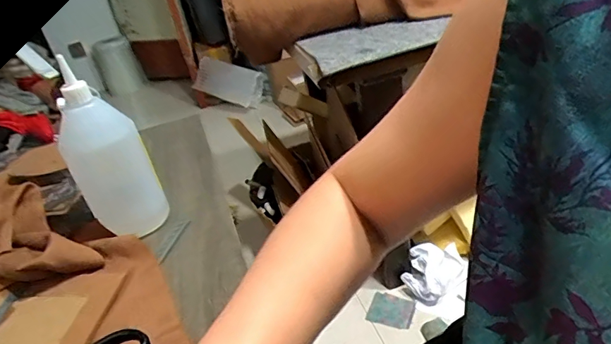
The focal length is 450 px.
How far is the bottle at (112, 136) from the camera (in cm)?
46.7
